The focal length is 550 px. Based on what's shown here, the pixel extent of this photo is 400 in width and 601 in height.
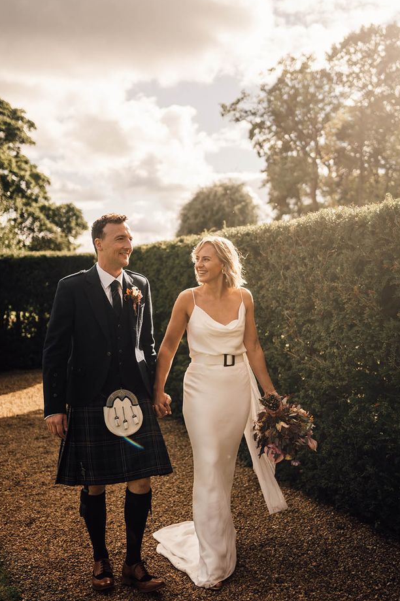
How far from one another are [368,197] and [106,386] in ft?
107

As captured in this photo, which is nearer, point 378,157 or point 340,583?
point 340,583

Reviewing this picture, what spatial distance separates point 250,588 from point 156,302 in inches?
263

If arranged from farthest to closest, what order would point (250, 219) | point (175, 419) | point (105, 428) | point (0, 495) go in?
point (250, 219) > point (175, 419) > point (0, 495) > point (105, 428)

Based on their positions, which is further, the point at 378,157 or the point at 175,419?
the point at 378,157

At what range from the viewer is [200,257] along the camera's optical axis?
4.21 meters

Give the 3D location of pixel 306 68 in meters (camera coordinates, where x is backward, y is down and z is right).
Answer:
(-35.80, -15.04, 6.92)

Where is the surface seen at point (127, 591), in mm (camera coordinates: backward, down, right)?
(-3815, 2057, -516)

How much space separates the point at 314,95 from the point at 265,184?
6347 millimetres

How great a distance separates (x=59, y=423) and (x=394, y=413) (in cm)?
265

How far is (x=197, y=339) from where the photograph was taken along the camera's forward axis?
4.24m

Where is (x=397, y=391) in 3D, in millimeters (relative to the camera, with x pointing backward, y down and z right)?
(-4616, 778, 1687)

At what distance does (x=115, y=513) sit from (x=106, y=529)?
37 cm

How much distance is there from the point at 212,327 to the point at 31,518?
2.77 metres

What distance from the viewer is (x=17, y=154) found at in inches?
1424

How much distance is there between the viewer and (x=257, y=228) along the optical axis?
6.61m

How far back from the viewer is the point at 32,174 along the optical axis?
38.2 m

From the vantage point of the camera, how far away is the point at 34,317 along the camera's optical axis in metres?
14.6

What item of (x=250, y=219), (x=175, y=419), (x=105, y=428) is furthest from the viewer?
(x=250, y=219)

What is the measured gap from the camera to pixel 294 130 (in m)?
35.6

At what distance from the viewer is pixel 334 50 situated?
3548cm

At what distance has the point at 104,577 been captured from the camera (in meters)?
3.84

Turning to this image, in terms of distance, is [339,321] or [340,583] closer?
[340,583]
